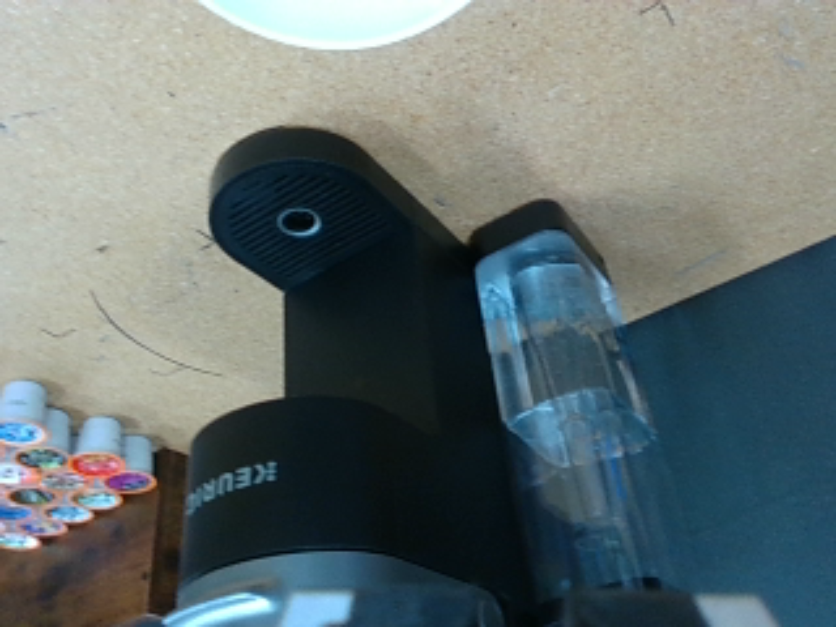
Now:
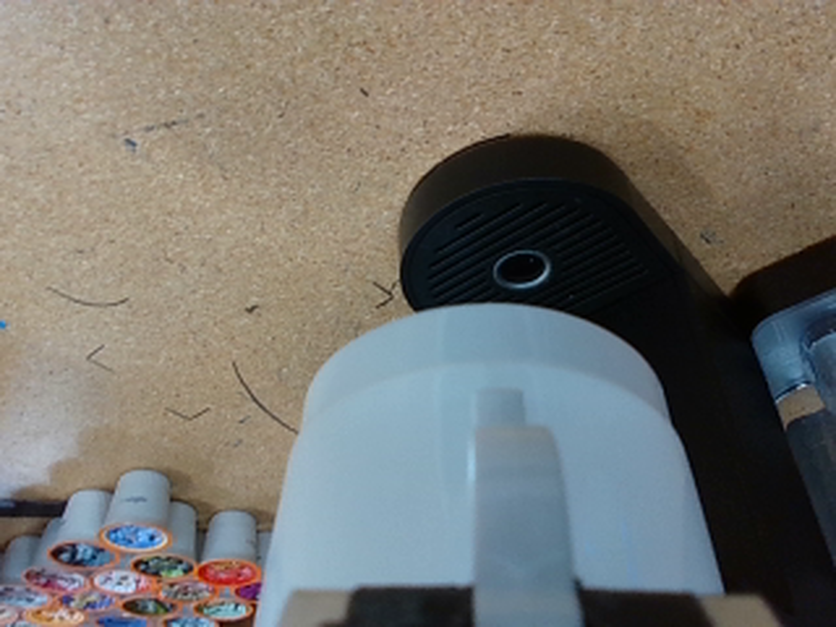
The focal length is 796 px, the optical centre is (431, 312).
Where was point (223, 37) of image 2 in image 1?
[65, 56]
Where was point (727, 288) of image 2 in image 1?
[463, 238]
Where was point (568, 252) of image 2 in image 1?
[329, 210]
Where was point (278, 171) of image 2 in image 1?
[113, 147]
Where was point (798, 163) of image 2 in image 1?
[490, 151]
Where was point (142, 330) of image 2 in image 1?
[16, 264]
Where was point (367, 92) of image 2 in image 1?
[173, 95]
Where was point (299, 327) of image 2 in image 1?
[141, 264]
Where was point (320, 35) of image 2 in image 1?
[135, 57]
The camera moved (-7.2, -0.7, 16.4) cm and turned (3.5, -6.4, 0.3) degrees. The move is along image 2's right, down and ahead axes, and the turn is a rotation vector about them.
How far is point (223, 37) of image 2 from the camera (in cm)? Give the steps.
Match in image 1: (65, 56)
Lens distortion: small
With the camera's turn undone = (65, 56) rotated by (-3.5, 6.4, -0.3) degrees = (172, 120)
Parallax in y = 120 - 37 = 83 px
Pixels from centre = 120 - 312 = -192 px
Depth = (focal length × move down - pixels from centre × move ahead) / parallax = (796 × (-0.7) - (-192) × 16.4) / 83 = (-557.2 - (-3148.8)) / 83 = 2591.6 / 83 = 31.2 cm
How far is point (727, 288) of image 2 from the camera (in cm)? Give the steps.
Match in image 1: (463, 238)
Lens distortion: small
With the camera's turn undone = (463, 238) rotated by (-3.5, 6.4, -0.3) degrees = (552, 286)
Parallax in x = 552 - 727 = -175 px
Pixels from centre = 552 - 431 = 121 px
Depth = (focal length × move right - pixels from centre × move ahead) / parallax = (796 × (-7.2) - 121 × 16.4) / (-175) = (-5731.2 - 1984.4) / (-175) = -7715.6 / (-175) = 44.1 cm
